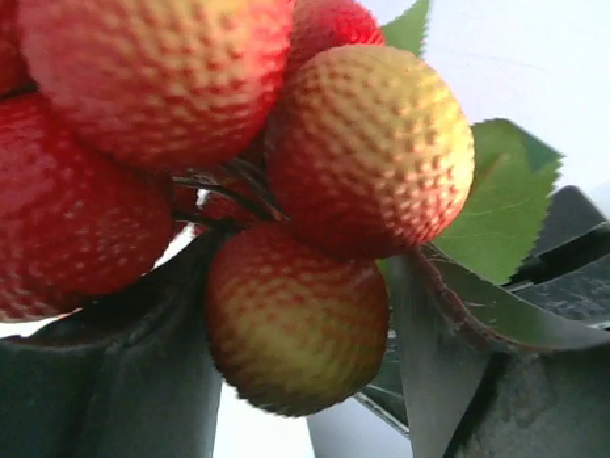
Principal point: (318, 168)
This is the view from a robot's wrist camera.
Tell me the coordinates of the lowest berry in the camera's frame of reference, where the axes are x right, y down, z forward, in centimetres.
(-0.4, 2.7, 9.1)

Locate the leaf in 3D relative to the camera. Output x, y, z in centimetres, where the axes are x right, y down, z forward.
(4.7, 0.9, 13.7)

